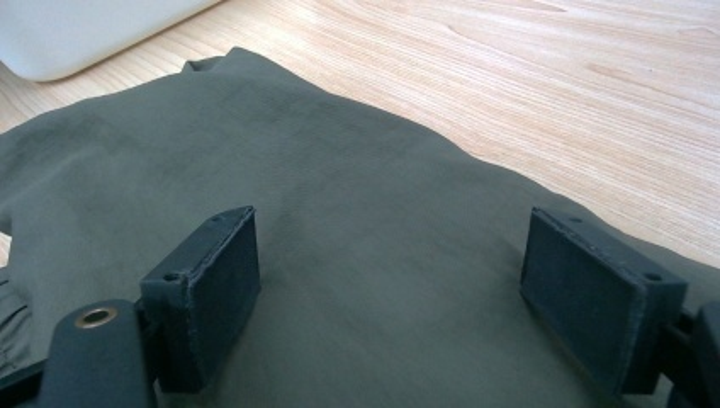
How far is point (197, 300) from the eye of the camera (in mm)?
68

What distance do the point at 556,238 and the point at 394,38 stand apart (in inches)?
8.03

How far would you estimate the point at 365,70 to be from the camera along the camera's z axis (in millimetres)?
230

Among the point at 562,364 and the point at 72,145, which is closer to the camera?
the point at 562,364

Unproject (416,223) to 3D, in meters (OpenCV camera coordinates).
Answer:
(0.022, 0.008, 0.141)

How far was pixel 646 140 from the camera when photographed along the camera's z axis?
167 millimetres

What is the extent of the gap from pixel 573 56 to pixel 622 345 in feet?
0.642

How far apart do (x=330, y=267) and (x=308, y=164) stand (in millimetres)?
62

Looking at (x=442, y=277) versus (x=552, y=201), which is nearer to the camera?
(x=442, y=277)

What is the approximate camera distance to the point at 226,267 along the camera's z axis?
0.082 m

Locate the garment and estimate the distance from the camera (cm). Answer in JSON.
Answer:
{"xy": [365, 196], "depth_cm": 15.9}

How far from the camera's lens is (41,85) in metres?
0.277

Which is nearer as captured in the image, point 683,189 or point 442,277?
point 442,277

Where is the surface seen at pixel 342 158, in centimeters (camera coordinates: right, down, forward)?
(-0.8, -2.1, 17.3)

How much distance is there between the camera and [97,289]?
0.134 meters

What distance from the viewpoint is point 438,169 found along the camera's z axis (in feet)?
0.534

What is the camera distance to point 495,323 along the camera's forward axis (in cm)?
10.1
